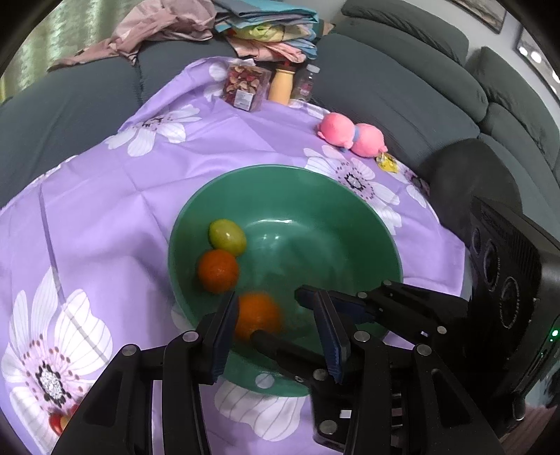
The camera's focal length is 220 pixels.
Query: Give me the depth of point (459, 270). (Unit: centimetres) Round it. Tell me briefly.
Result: Approximately 36 cm.
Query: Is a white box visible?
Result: no
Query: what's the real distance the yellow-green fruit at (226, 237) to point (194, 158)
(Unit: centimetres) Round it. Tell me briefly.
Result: It comes to 16 cm.
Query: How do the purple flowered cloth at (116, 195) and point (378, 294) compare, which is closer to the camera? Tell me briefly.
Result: I'd say point (378, 294).
